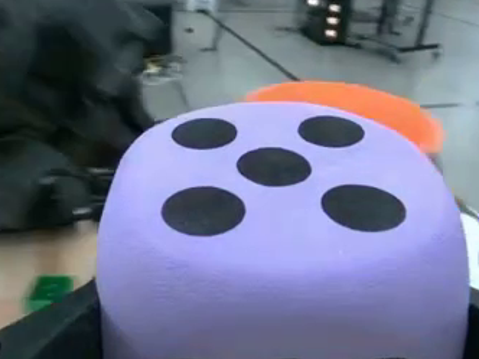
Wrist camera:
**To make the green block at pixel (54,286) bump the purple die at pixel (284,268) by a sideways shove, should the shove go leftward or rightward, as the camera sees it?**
rightward

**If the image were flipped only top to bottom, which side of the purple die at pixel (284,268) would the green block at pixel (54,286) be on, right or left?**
left

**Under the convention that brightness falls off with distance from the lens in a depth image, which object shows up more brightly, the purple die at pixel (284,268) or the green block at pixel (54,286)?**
the purple die

